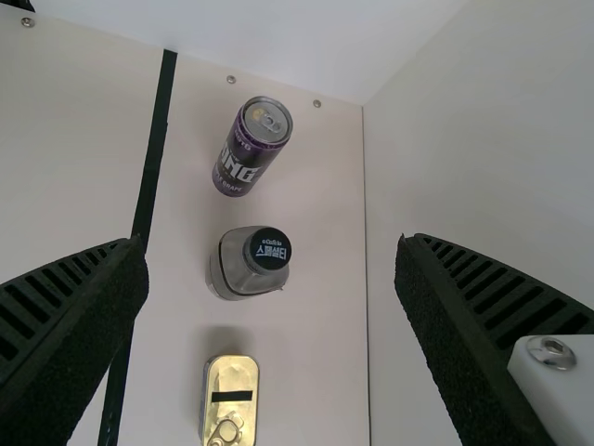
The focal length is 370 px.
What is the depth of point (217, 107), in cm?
51.7
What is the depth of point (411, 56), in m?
0.512
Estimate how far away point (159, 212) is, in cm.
44.6
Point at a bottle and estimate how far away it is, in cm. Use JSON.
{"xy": [251, 265], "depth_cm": 31.4}
